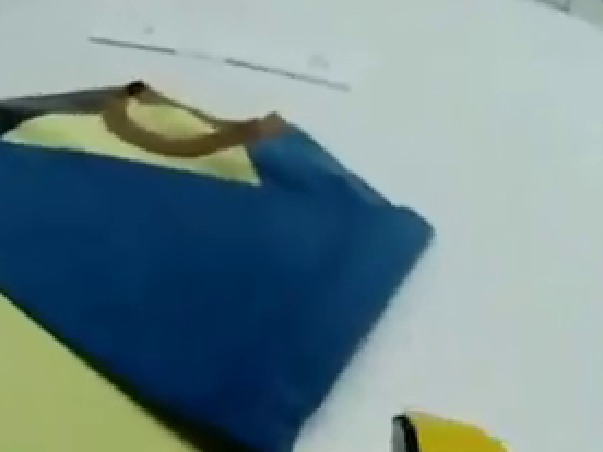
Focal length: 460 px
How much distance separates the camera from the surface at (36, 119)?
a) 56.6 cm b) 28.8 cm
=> b)
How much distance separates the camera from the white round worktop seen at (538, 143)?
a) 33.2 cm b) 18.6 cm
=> a)
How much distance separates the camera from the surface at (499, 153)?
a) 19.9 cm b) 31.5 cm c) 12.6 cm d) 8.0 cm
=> b)
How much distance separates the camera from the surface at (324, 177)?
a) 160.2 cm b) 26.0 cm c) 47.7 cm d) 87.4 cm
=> b)
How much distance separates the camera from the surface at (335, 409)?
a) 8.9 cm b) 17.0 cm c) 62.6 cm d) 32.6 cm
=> b)
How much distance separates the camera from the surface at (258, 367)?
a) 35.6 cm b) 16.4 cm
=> b)
